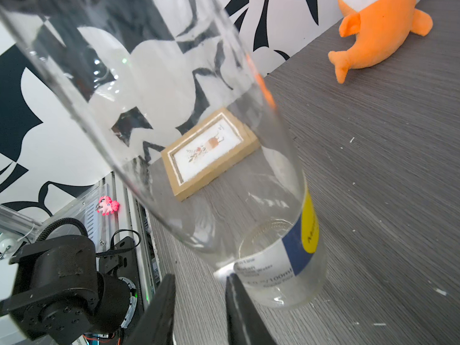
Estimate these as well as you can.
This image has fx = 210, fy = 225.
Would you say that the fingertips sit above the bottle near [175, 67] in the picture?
No.
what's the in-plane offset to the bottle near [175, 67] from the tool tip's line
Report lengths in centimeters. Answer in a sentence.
The planar move that aligns the end effector with the bottle near [175, 67] is 1.2 centimetres to the left and 8.4 centimetres up.
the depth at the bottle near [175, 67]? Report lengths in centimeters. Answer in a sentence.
The bottle near [175, 67] sits 7.9 centimetres from the camera.
